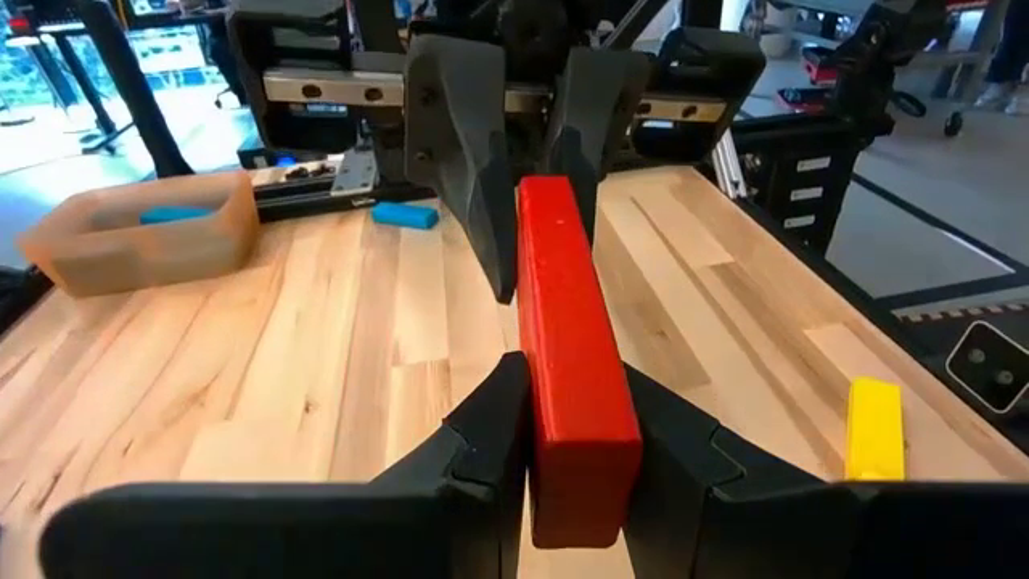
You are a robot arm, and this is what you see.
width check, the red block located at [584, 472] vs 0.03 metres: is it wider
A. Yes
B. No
B. No
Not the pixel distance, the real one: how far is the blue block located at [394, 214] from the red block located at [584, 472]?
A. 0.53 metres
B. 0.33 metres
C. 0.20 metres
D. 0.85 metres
A. 0.53 metres
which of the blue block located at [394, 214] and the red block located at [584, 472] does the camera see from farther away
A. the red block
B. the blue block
B. the blue block
